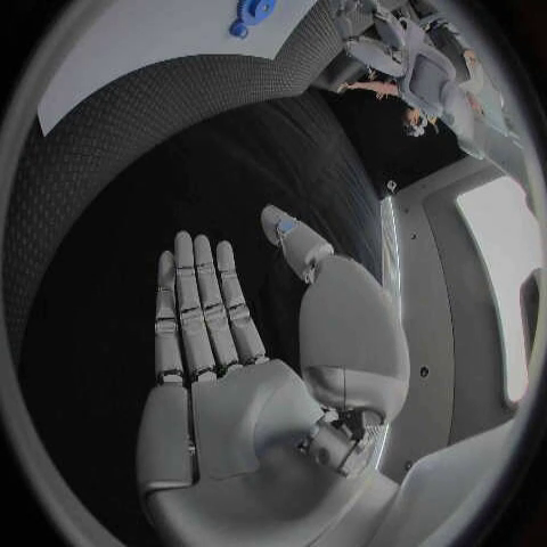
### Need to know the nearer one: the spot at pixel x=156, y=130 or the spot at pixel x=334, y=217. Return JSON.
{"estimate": "spot at pixel x=156, y=130"}

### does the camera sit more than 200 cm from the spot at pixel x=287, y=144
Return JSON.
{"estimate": false}

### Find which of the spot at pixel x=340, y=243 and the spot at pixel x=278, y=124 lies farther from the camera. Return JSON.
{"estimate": "spot at pixel x=340, y=243"}

